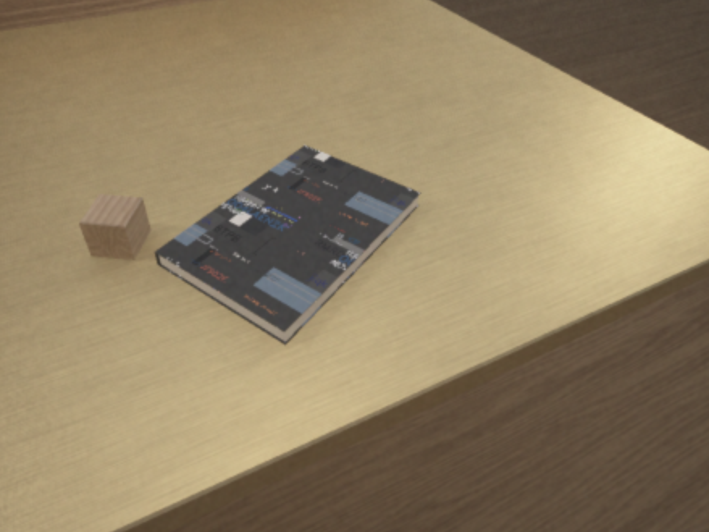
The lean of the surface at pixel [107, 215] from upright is 89°.
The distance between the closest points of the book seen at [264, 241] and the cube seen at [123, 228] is 2.1 cm.
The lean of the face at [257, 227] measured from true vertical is 90°.
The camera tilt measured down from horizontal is 45°.
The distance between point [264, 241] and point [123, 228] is 11.6 cm.
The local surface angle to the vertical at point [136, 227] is 1°.
